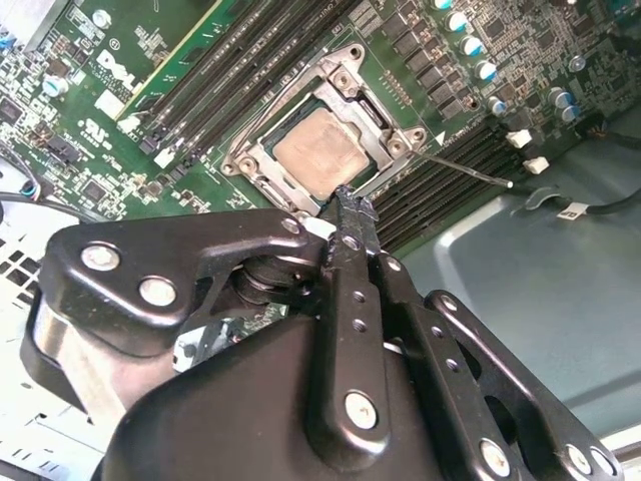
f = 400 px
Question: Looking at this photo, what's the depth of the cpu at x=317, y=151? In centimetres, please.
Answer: 21.7 centimetres.

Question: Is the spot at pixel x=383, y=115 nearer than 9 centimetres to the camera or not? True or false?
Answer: False.

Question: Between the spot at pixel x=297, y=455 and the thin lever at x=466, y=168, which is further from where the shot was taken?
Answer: The thin lever at x=466, y=168.

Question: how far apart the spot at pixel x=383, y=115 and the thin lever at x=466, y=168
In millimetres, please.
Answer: 60 millimetres.

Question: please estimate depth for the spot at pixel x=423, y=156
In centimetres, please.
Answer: 22.5 centimetres.

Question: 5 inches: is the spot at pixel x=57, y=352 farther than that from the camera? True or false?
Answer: False.

